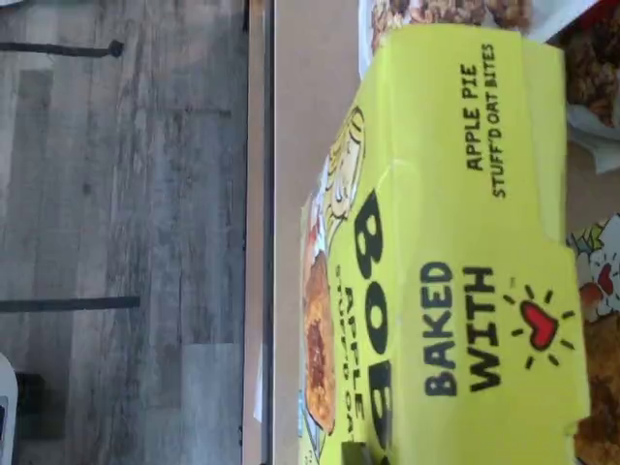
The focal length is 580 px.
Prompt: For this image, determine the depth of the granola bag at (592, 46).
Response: ~11.4 in.

